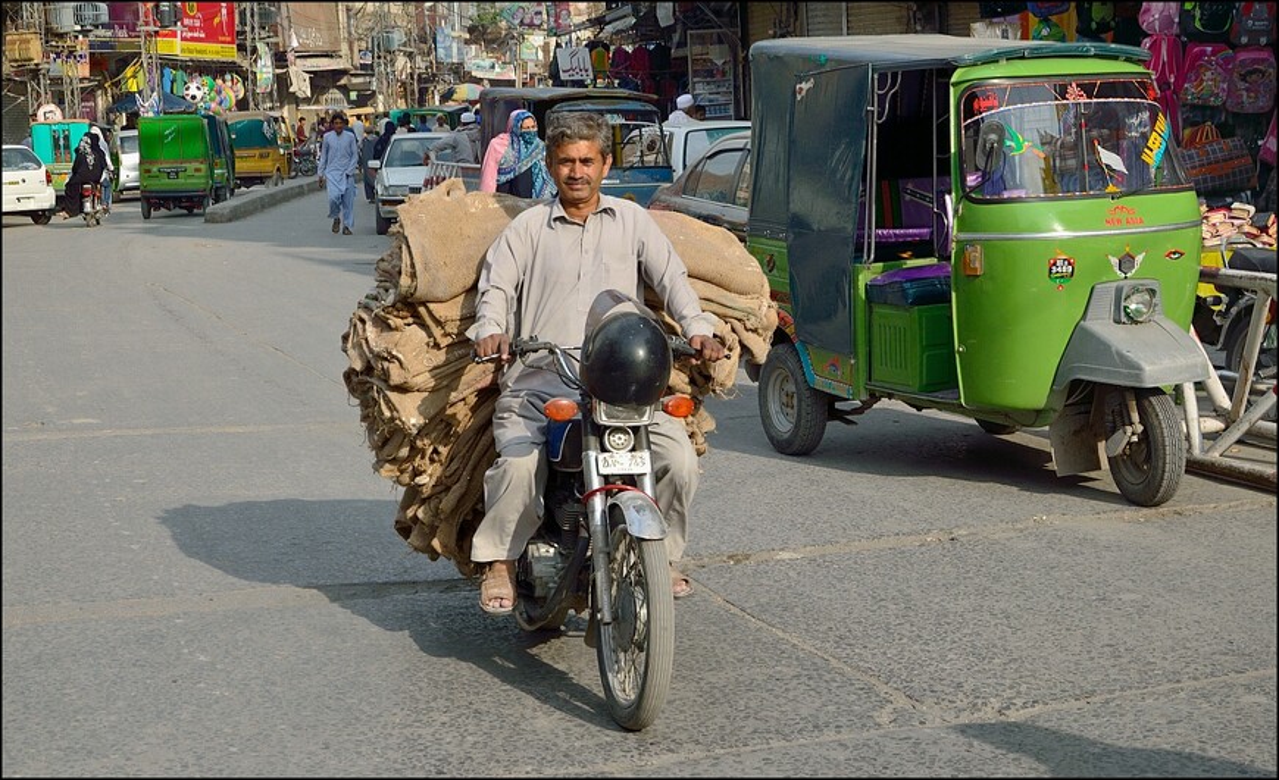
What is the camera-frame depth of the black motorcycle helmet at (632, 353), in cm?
437.1
